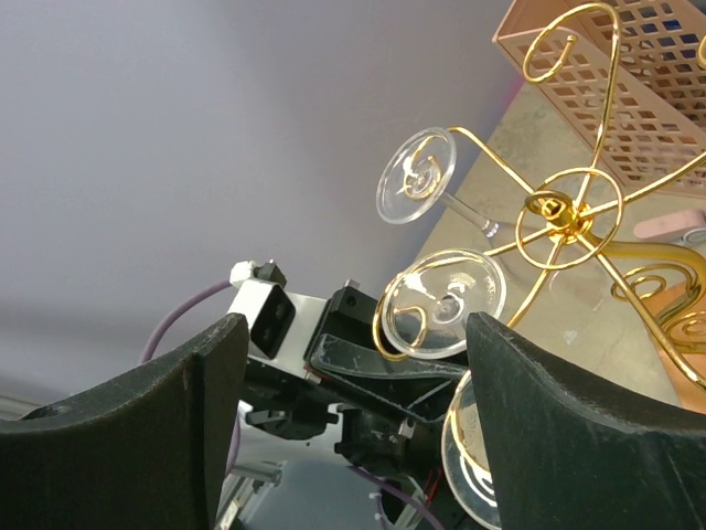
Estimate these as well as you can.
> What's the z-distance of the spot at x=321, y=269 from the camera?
~813 millimeters
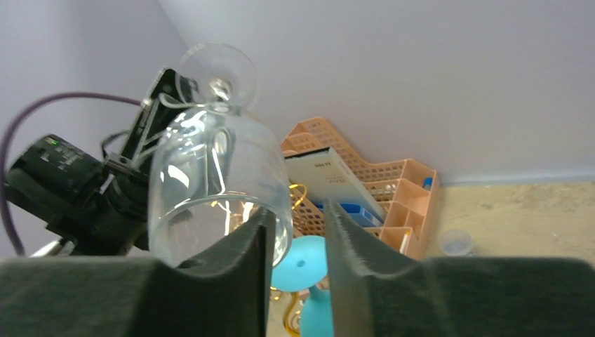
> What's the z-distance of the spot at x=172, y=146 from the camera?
~167 millimeters
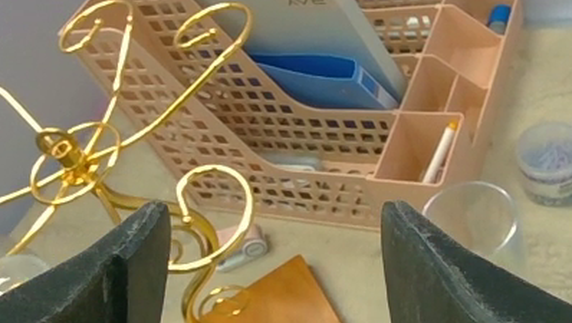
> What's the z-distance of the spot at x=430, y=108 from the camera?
~643 millimeters
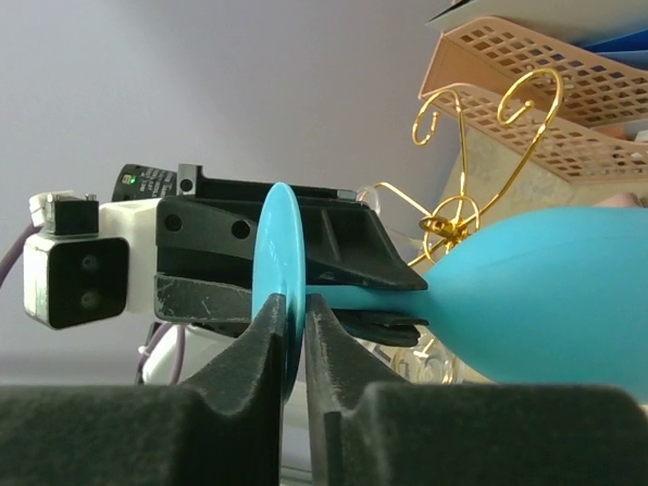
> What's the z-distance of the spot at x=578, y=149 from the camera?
~571 millimeters
